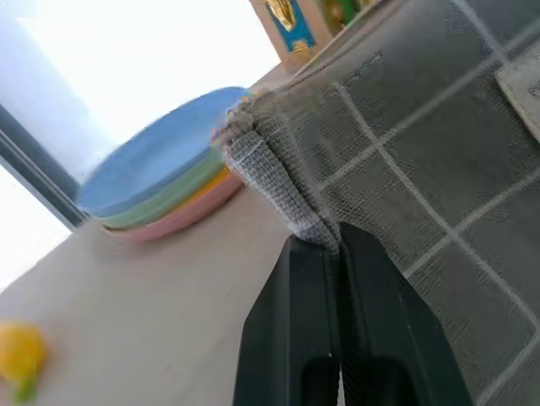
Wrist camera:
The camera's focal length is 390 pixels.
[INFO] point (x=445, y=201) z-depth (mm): 110
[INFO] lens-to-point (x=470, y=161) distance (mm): 115
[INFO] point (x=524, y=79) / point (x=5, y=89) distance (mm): 862
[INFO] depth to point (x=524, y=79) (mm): 121
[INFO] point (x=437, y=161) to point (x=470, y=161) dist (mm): 12
